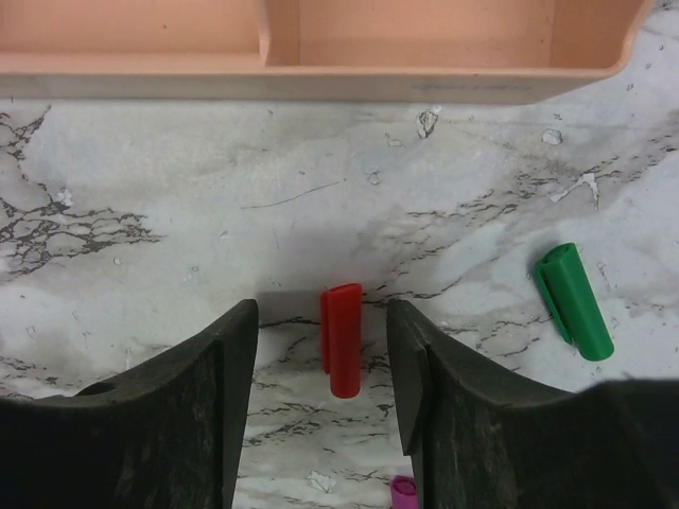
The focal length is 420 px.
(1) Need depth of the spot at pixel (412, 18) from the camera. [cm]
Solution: ~12.9 centimeters
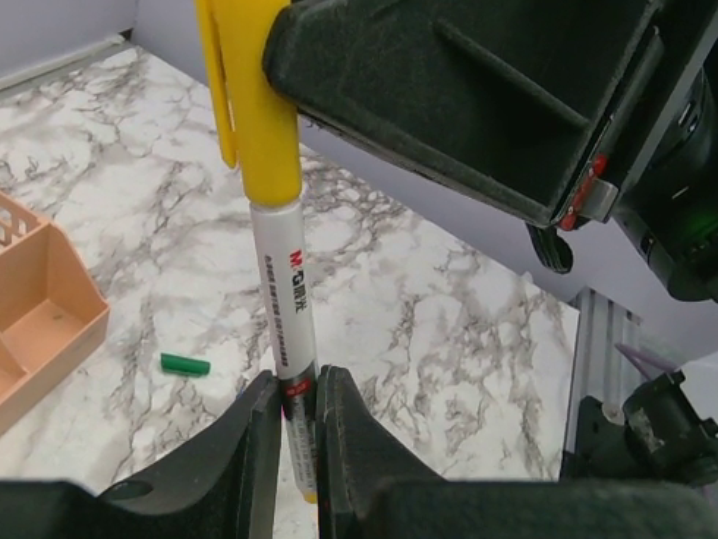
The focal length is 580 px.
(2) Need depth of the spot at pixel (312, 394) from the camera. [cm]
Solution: ~13.6 centimeters
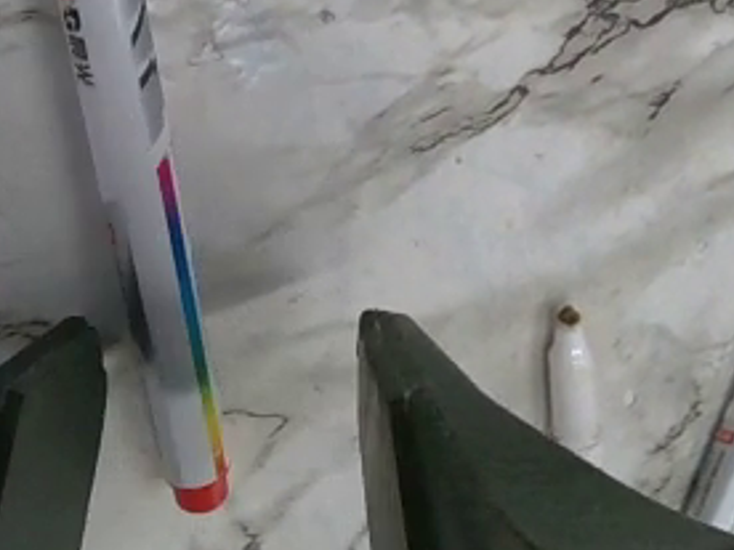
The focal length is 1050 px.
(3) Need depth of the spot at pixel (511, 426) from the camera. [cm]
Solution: ~10.1 centimeters
